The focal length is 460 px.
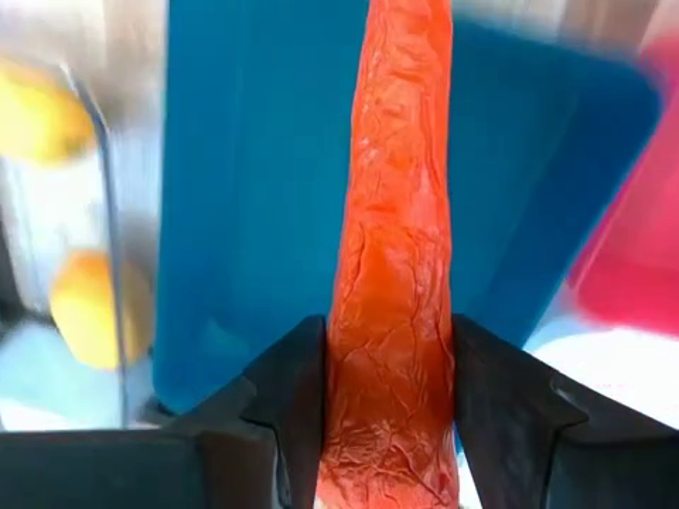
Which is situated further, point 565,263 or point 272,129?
point 272,129

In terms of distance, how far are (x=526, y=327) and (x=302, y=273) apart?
0.144m

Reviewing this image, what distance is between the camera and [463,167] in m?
0.250

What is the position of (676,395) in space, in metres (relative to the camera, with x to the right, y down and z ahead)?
(0.223, 0.093, 0.297)

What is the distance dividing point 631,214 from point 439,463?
0.716ft

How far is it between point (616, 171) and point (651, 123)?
2.1 centimetres

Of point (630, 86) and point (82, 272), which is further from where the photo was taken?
point (82, 272)

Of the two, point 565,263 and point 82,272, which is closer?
point 565,263

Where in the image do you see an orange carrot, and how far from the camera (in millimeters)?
(395, 241), 94 millimeters

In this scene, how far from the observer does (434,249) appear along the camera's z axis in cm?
9.4

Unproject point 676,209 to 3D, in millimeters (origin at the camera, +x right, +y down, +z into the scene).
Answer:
(179, -24, 239)

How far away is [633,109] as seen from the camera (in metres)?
0.178

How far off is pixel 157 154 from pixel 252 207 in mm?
65

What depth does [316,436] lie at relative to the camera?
85mm

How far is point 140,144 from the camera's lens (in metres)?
0.277

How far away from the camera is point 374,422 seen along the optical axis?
87mm

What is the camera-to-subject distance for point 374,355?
0.294 feet

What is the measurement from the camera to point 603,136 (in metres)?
0.196
